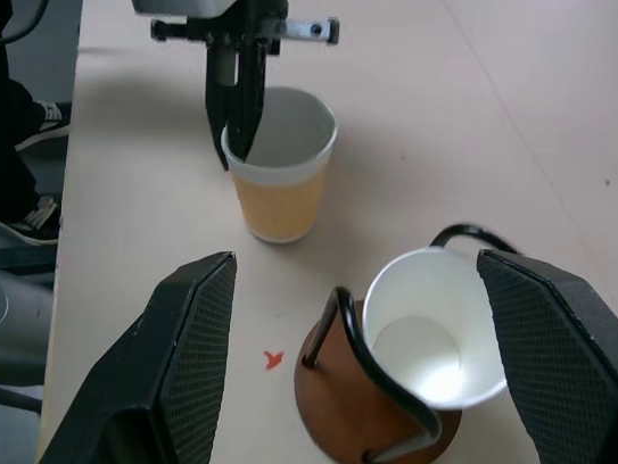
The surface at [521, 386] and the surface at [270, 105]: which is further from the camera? the surface at [270, 105]
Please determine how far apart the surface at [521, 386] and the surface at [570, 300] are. 21 mm
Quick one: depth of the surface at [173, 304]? 75 mm
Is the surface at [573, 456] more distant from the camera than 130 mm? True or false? false
